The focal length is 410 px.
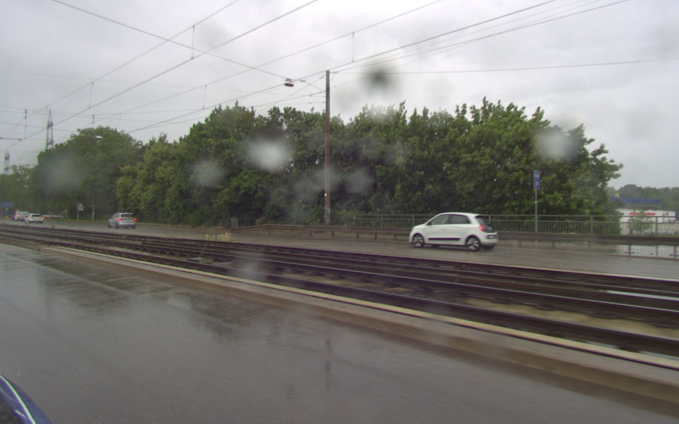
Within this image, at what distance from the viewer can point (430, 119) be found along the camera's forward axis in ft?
89.8

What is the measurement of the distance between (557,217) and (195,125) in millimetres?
42094

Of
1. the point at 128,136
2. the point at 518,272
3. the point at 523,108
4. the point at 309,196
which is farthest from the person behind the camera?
the point at 128,136

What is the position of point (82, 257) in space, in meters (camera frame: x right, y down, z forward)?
(-7.55, 1.29, 12.16)

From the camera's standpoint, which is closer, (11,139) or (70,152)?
(11,139)

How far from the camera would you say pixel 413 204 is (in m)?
28.6

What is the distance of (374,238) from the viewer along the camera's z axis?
23.2 m

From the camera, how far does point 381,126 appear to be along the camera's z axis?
107 feet

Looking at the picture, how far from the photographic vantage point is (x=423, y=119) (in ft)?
92.5

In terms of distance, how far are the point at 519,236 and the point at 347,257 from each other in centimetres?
741

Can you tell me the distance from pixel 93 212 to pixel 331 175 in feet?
197

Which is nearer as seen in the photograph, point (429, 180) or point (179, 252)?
point (179, 252)

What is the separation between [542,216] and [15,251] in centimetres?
2438

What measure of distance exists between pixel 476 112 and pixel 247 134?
26.0 m

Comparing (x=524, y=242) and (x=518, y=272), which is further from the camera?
(x=524, y=242)

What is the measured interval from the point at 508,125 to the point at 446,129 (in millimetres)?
4403

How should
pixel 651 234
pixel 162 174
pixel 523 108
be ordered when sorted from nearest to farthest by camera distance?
pixel 651 234 → pixel 523 108 → pixel 162 174

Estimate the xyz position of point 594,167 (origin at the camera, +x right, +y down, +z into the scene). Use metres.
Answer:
(14.96, -2.54, 23.67)

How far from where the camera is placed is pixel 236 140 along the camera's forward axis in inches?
1736

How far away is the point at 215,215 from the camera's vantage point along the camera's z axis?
41.3 m

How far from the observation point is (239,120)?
1802 inches

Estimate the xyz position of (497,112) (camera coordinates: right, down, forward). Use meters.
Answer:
(11.15, -6.85, 28.50)

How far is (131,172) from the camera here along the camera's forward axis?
61.4m
